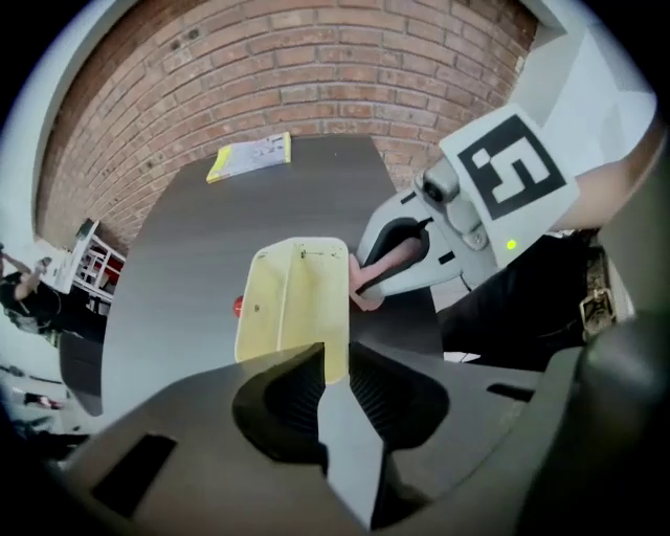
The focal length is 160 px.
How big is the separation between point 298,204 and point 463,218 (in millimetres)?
295

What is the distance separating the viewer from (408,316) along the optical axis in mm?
217

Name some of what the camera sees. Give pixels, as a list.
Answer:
- box [294, 298]

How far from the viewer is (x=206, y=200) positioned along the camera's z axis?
1.107ft

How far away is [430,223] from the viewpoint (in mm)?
118

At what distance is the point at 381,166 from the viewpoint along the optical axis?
0.378 m

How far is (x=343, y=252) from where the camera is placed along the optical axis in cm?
14.6

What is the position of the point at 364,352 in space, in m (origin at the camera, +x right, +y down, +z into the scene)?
(0.017, 0.051, 0.085)

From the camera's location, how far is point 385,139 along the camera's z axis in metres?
0.487

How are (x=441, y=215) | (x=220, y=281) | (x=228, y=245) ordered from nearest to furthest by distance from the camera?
(x=441, y=215), (x=220, y=281), (x=228, y=245)

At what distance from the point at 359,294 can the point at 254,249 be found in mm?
210

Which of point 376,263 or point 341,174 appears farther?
point 341,174

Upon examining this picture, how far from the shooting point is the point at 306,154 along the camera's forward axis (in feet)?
1.351

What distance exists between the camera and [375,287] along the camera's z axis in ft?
0.493

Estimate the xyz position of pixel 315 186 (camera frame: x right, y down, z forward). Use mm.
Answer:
(-47, -181, 340)

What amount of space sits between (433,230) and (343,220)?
19.7 cm

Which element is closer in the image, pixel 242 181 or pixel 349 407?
pixel 349 407

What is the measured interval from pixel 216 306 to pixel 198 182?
45.3cm
